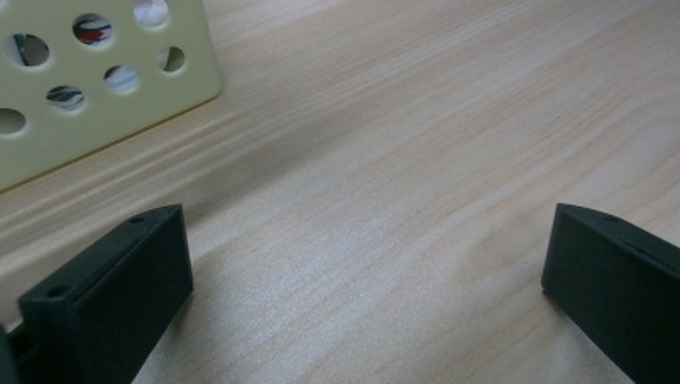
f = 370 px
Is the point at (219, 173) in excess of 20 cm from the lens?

no

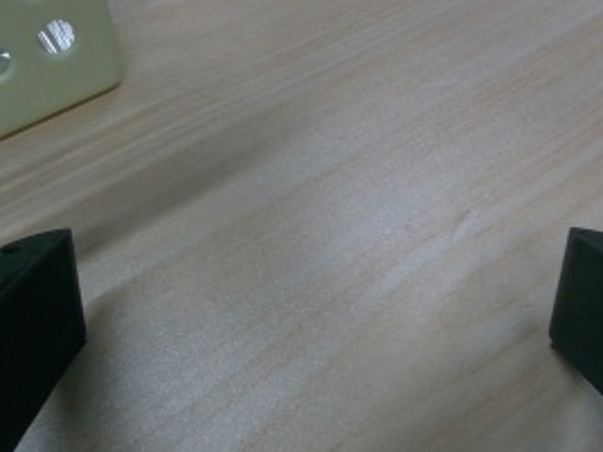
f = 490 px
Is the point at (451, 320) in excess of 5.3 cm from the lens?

yes

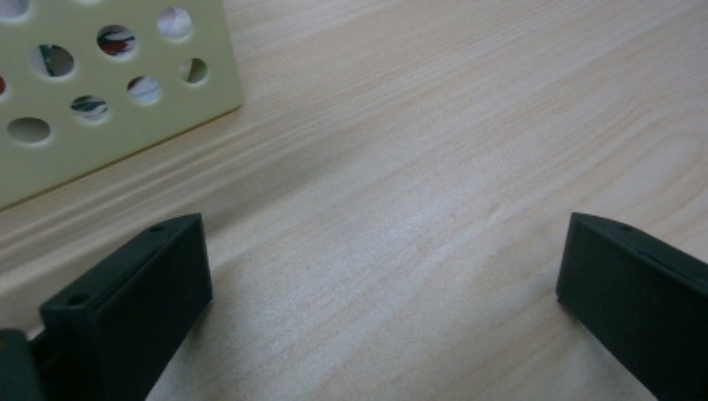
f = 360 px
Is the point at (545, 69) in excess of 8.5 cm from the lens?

yes

